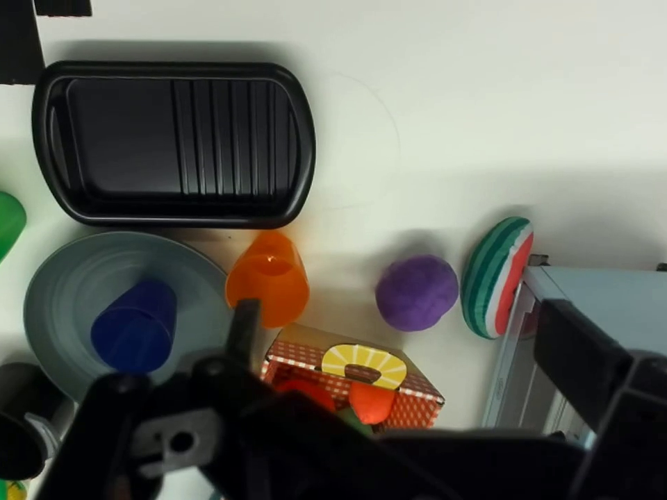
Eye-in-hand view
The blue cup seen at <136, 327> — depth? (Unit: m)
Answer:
Approx. 0.464 m
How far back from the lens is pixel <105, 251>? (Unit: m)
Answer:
Approx. 0.515 m
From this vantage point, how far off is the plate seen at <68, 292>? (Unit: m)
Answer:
Approx. 0.538 m
